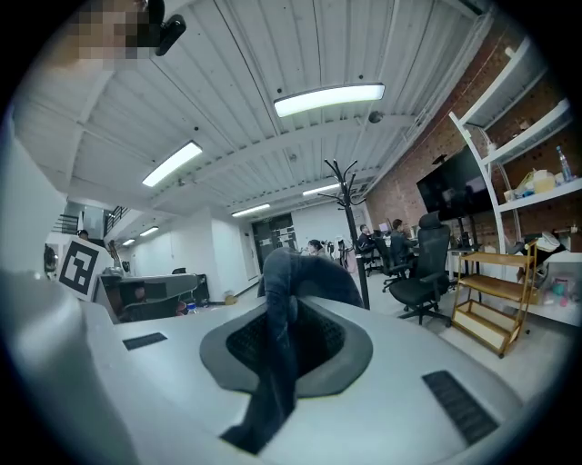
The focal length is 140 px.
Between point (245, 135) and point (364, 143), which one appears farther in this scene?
point (364, 143)

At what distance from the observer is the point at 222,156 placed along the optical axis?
2110 mm

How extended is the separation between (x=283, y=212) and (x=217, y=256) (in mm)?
2555

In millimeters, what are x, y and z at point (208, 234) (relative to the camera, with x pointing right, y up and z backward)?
(-2334, -146, -3567)

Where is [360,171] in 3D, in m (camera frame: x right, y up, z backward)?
(2.052, 1.727, -3.627)

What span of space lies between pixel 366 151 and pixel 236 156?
282.7 cm

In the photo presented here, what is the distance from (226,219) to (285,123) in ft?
11.60

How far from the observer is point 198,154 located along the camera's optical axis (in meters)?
1.88

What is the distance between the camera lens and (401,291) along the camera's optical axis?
116.3cm

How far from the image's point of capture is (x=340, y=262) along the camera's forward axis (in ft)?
7.28

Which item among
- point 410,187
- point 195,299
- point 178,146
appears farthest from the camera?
point 195,299

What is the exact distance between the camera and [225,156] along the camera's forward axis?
2115 millimetres

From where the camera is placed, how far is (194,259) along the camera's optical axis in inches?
140.89

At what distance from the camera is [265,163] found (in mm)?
2655

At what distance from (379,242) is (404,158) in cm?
200.8

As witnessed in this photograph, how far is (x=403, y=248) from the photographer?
193.9 cm

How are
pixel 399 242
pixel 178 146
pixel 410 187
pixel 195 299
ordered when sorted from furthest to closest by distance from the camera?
pixel 195 299, pixel 410 187, pixel 399 242, pixel 178 146

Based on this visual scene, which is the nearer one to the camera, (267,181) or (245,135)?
(245,135)

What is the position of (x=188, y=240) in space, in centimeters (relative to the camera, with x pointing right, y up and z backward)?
(-316.4, -32.9, -368.3)

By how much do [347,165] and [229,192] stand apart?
3255 mm

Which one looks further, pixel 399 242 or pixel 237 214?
pixel 237 214

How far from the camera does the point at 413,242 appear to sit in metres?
1.85

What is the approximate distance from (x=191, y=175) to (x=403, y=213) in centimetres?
482.2
